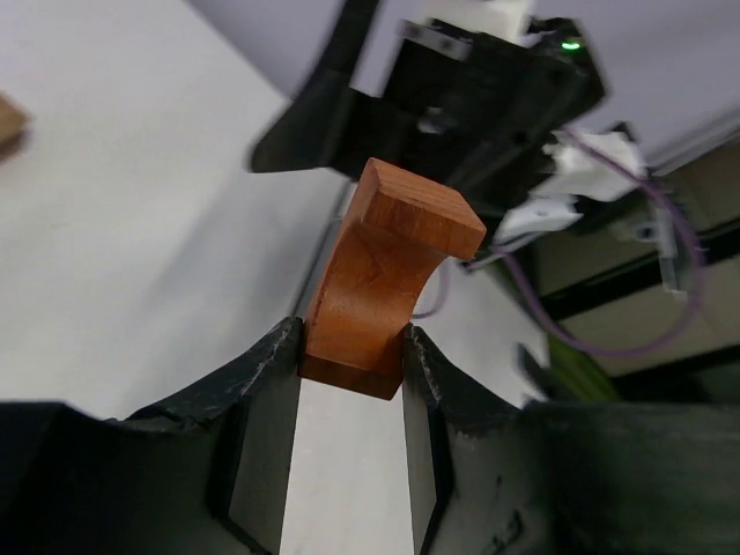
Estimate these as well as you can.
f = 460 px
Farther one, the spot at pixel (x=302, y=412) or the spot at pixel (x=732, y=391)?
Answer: spot at pixel (x=732, y=391)
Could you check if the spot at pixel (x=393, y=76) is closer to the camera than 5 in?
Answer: no
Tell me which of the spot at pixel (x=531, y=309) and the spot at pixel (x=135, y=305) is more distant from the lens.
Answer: spot at pixel (x=531, y=309)
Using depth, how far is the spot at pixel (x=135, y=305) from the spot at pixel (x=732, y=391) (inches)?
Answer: 180.1
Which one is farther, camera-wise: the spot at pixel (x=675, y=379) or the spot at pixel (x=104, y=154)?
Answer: spot at pixel (x=675, y=379)
